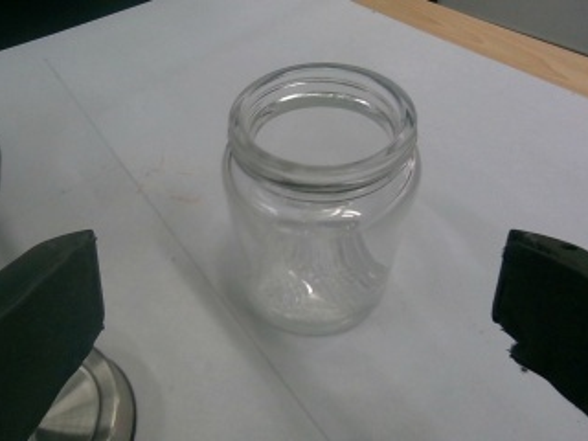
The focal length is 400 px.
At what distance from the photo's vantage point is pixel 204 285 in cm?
20.8

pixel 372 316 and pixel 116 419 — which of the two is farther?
pixel 372 316

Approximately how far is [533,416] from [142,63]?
370 millimetres

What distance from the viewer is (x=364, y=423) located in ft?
0.547

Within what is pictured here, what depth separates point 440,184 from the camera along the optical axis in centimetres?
25.3

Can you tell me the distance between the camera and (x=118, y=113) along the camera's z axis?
30.4cm

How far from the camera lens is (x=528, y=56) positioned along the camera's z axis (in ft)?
1.239

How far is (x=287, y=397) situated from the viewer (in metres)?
0.173

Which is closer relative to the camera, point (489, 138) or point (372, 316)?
point (372, 316)

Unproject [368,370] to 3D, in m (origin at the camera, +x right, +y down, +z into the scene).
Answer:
(0.033, 0.067, 0.181)

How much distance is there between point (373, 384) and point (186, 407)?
0.082m

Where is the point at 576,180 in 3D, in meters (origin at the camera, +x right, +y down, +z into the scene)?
(0.169, -0.024, 0.255)

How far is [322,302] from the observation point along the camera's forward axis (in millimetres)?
199

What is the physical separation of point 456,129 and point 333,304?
0.166m

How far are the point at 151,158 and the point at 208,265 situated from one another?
0.334 ft

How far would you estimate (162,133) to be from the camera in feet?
0.948

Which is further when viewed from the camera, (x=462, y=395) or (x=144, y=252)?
(x=144, y=252)
